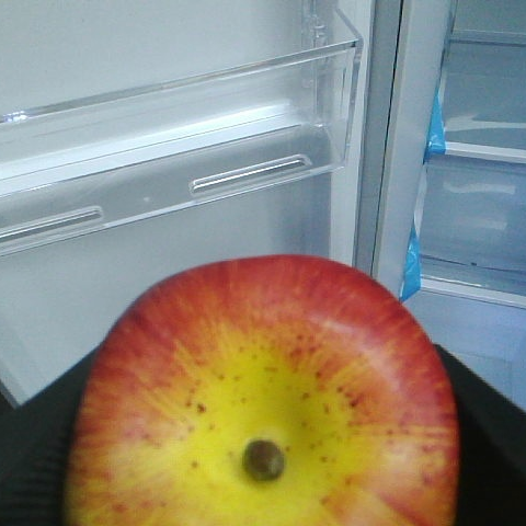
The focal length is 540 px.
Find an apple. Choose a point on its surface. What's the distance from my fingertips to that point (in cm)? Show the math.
Where the fingertips would meet: at (273, 379), depth ~ 12.0 cm
Apple: at (265, 372), depth ~ 8.9 cm
Ahead = object depth - fingertip depth = 8.9 - 12.0 = -3.1 cm
Right of the fingertips ~ -0.1 cm
Down from the fingertips ~ -0.9 cm
Total distance = sqrt(ahead**2 + right**2 + down**2) = sqrt((-3.1)**2 + (-0.1)**2 + (-0.9)**2) = 3.2 cm
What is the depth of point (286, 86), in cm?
36.9
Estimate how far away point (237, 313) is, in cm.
9.3
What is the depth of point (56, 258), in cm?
40.7
